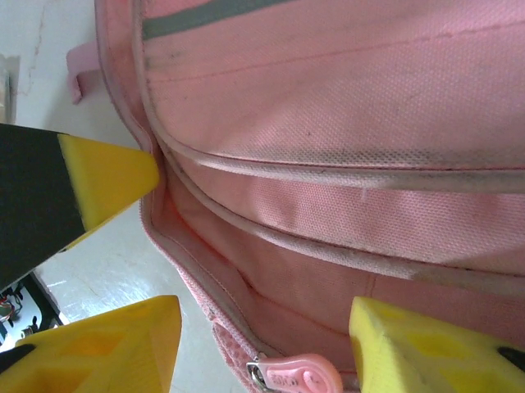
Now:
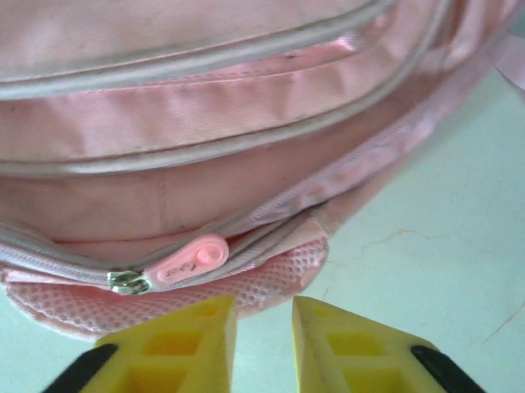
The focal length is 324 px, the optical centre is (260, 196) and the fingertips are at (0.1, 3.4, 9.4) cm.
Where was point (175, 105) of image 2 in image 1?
[411, 200]
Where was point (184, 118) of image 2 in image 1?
[420, 223]
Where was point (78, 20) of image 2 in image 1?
[312, 99]
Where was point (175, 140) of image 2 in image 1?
[396, 249]
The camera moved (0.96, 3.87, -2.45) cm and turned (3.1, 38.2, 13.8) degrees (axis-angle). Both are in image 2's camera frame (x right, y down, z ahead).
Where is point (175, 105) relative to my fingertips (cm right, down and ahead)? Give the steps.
In image 1: (411, 200)
Lens distortion: small
With the camera's turn undone = (411, 200) rotated by (-3.1, -38.2, -13.8) degrees = (185, 209)
Disparity in y = 209 - 105 = 104 px
Pixels from centre = 209 - 196 = 13 px
Depth = (focal length × move down - pixels from centre × move ahead) / disparity = (324 × 3.87 - 13 × (-2.45)) / 104 = (1253.88 - (-31.85)) / 104 = 1285.73 / 104 = 12.4 cm
Right of the camera = (x - centre x) × depth / focal length = (175 - 260) × 12.4 / 324 = -3.3 cm
Down from the camera = (y - centre y) × depth / focal length = (105 - 196) × 12.4 / 324 = -3.5 cm
Offset = (right, down, depth) - fingertips = (-3.3, -3.5, 12.4) - (0.1, 3.4, 9.4) = (-3.4, -6.9, 3.0) cm
Between the fingers? no
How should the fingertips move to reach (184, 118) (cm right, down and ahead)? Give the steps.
In image 1: (420, 223)
Lens distortion: small
With the camera's turn undone = (420, 223) rotated by (-3.1, -38.2, -13.8) degrees = (197, 228)
Disparity in y = 228 - 118 = 110 px
Pixels from centre = 228 - 196 = 32 px
Depth = (focal length × move down - pixels from centre × move ahead) / disparity = (324 × 3.87 - 32 × (-2.45)) / 110 = (1253.88 - (-78.4)) / 110 = 1332.28 / 110 = 12.1 cm
Right of the camera = (x - centre x) × depth / focal length = (184 - 260) × 12.1 / 324 = -2.8 cm
Down from the camera = (y - centre y) × depth / focal length = (118 - 196) × 12.1 / 324 = -2.9 cm
Offset = (right, down, depth) - fingertips = (-2.8, -2.9, 12.1) - (0.1, 3.4, 9.4) = (-2.9, -6.3, 2.7) cm
Between the fingers? no
